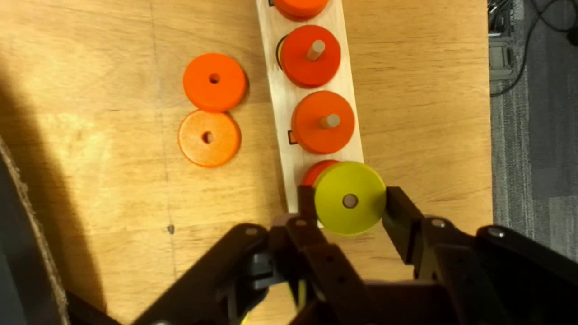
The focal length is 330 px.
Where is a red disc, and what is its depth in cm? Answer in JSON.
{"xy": [309, 73], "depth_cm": 19.6}
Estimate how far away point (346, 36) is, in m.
0.224
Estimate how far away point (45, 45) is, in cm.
20.0
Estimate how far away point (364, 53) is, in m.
0.226
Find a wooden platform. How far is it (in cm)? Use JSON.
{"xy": [287, 94], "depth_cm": 20.6}
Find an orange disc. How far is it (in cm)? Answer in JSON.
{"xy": [213, 78], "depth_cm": 20.4}
